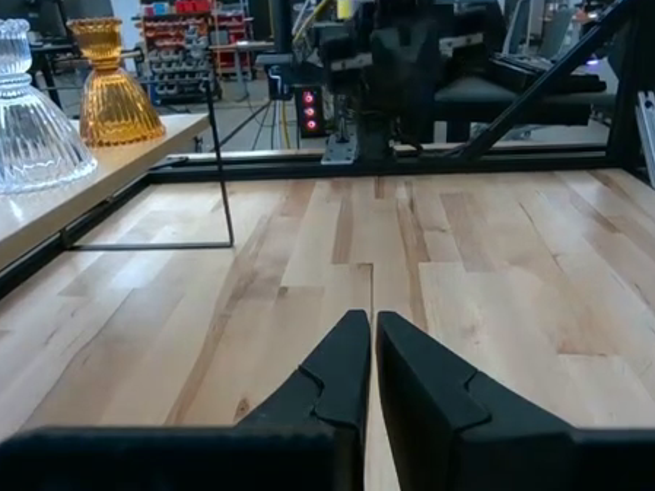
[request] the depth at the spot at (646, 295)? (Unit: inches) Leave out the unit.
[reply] 14.1
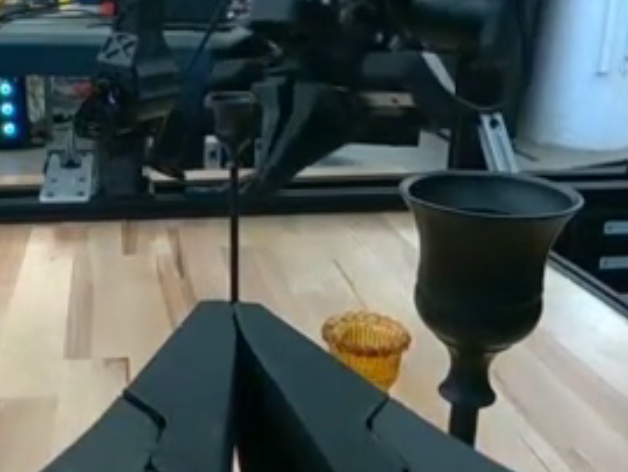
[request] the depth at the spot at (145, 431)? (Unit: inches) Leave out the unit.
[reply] 2.6
